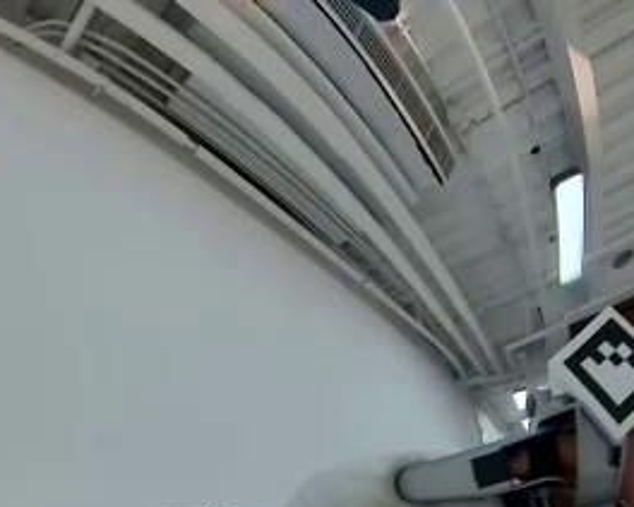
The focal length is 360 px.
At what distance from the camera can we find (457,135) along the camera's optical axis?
96.28 inches

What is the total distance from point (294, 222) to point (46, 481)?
1.716m

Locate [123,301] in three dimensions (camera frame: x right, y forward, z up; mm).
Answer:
(-547, 930, -123)

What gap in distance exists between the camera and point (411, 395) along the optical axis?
279.7cm

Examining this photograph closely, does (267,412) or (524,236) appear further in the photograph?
(524,236)

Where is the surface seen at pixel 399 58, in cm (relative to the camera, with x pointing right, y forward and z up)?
(43.3, 181.4, 94.6)

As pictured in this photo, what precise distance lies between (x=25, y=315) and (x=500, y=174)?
2.986 m

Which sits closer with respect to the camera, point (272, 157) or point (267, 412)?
point (267, 412)

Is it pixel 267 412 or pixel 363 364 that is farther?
pixel 363 364

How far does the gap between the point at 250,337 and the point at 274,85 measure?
104.2 cm

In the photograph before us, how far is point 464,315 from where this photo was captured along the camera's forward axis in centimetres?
338.3

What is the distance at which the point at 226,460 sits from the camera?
0.950 metres

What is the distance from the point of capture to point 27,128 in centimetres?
94.2

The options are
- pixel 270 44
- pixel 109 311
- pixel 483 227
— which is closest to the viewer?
pixel 109 311

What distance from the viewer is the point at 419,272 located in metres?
2.926

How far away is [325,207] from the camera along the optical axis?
2.247 metres

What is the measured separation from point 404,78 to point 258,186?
3.053ft

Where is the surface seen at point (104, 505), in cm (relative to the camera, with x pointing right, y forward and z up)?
(-44.1, 56.7, -55.1)

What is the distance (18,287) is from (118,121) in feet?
3.175

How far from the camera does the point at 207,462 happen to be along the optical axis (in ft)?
2.895

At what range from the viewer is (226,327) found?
1.272 meters

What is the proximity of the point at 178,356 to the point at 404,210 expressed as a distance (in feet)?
5.459

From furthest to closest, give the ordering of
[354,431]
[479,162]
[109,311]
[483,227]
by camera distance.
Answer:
[483,227]
[479,162]
[354,431]
[109,311]
